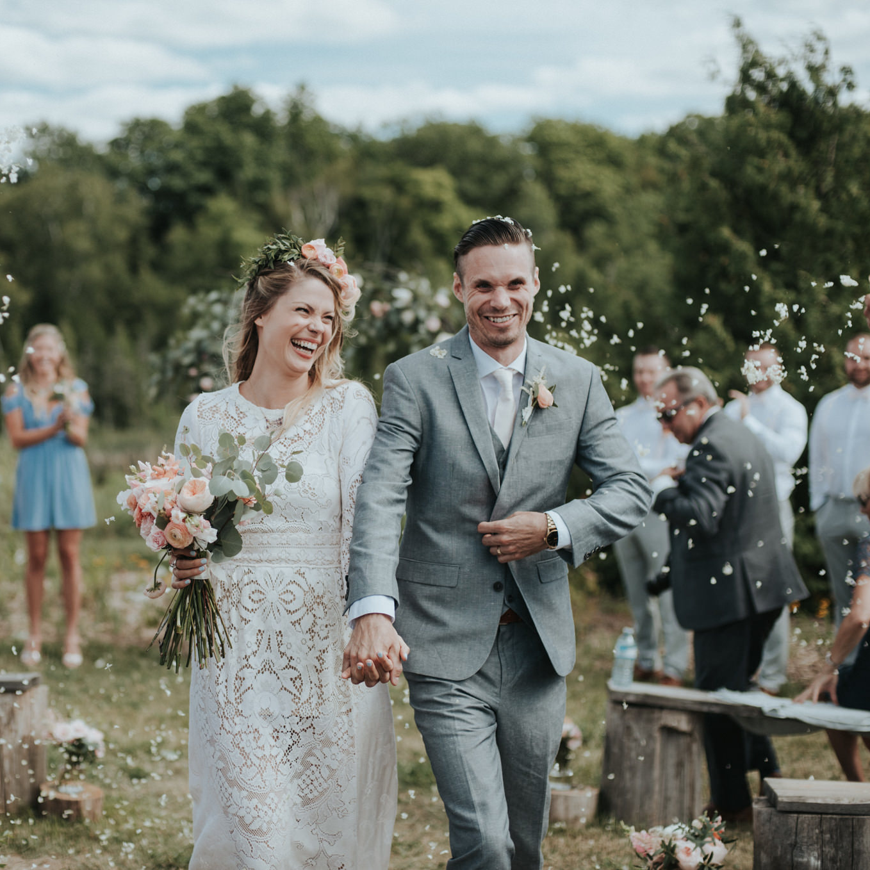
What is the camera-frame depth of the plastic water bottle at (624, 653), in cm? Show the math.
Edge pixels: (628, 627), (620, 687)
Real span across the line of sight ≈ 29.5 cm
Apparent span = √((628 − 620)² + (687 − 627)²) = 61 px
Focal length ≈ 1030 px
Distance from the camera = focal length × real span ÷ apparent span = 1030 × 29.5 ÷ 61 = 498.1 cm
